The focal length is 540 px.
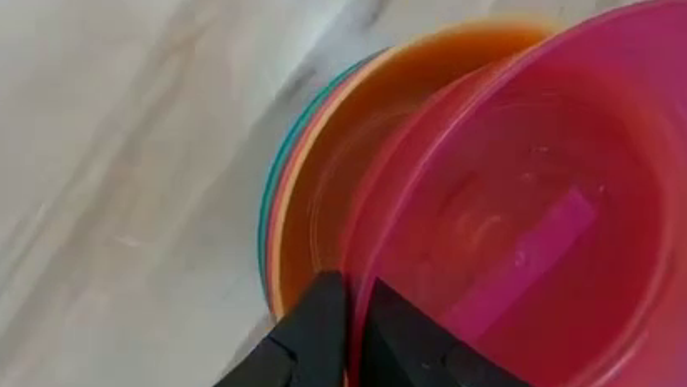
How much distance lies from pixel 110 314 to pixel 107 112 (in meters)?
0.07

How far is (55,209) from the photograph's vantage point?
0.17m

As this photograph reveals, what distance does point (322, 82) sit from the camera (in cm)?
19.0

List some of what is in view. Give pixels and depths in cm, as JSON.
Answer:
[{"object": "pink bowl", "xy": [602, 217], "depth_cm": 14.4}, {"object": "orange bowl", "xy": [344, 169], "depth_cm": 15.2}]

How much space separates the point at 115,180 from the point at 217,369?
77 mm

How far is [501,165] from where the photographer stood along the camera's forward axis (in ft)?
0.45

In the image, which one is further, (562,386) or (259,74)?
(259,74)

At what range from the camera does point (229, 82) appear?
18.1 cm

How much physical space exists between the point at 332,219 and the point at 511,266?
4.9cm

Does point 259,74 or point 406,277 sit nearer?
point 406,277

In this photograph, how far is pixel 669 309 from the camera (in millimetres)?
147

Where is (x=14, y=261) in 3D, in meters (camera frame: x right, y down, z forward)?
(-0.109, 0.022, 0.170)

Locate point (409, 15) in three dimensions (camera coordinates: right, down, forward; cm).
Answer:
(2.3, -6.3, 19.6)

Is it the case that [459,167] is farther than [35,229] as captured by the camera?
No

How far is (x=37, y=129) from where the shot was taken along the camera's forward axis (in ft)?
0.55

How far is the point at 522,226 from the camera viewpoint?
14.1 centimetres

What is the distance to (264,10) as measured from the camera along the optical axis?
0.596 feet

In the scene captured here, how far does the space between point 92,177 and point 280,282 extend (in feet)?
0.25
